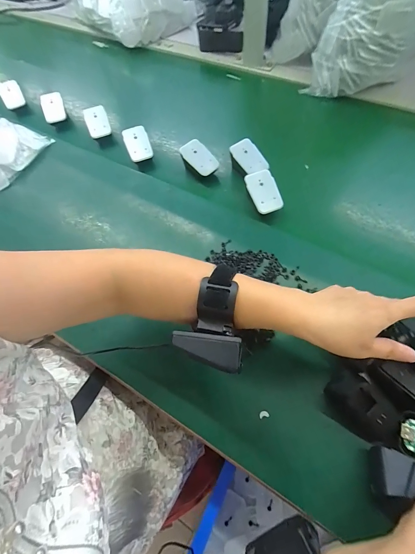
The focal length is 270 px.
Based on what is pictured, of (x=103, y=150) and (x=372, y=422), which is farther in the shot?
(x=103, y=150)

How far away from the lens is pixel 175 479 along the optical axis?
1.351 feet

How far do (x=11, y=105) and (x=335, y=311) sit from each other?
0.736 meters

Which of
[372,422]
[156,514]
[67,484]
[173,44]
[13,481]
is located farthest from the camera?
[173,44]

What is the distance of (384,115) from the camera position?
0.525 metres

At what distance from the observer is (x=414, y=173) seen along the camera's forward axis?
0.551 m

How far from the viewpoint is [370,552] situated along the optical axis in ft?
0.743

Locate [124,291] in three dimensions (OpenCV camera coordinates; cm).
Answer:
(-7.8, 1.3, 26.0)

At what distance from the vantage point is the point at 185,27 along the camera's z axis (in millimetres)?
695

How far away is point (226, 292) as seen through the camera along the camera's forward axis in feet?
0.820

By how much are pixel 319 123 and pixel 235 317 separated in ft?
1.807

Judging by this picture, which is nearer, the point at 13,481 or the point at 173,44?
the point at 13,481

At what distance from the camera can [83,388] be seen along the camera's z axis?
1.176 feet

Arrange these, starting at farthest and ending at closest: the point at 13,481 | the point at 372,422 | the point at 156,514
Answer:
the point at 156,514 → the point at 372,422 → the point at 13,481

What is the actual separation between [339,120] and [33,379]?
69.1 centimetres

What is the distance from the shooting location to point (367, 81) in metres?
0.491

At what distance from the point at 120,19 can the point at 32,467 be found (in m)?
0.818

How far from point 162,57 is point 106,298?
694 mm

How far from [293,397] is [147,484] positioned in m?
0.214

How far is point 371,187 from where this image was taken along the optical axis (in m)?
0.606

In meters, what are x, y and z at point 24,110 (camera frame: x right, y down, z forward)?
(-0.398, -0.365, 0.584)

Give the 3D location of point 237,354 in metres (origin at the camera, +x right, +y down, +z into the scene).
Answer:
(0.027, 0.069, 0.251)

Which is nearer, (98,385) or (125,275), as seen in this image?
(125,275)
